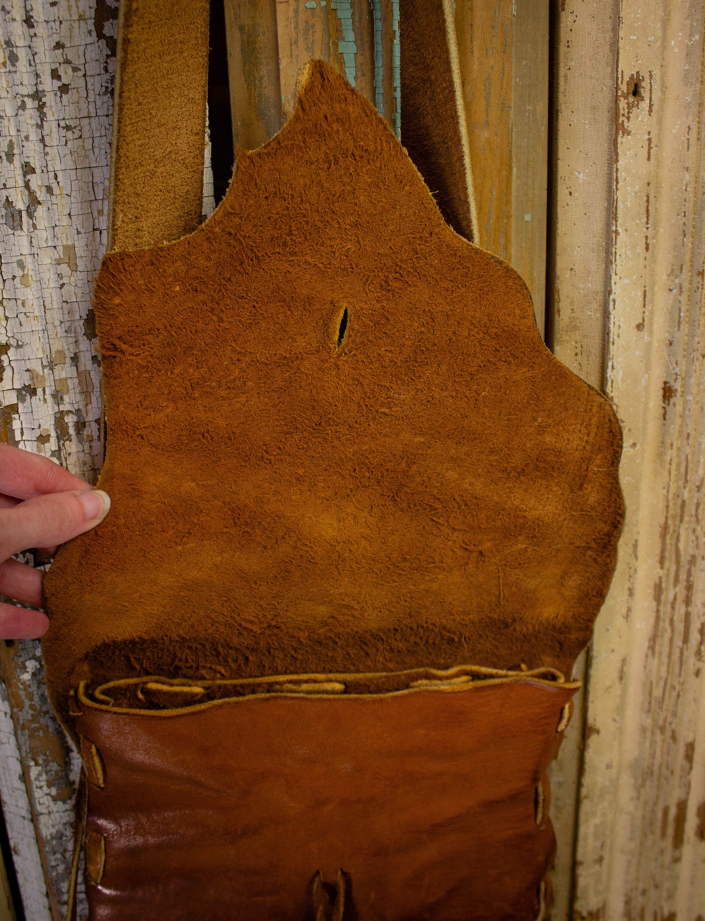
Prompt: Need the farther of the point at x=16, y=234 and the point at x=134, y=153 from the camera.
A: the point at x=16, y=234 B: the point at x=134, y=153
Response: A

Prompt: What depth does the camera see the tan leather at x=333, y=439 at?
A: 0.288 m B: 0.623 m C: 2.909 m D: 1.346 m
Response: A

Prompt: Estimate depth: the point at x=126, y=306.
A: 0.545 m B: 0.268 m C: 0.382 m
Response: B

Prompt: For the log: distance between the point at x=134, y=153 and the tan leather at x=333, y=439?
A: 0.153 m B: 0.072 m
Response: A

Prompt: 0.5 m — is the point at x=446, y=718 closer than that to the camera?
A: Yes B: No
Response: A

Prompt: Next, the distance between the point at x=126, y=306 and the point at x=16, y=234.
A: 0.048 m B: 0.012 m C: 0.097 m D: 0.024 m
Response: C

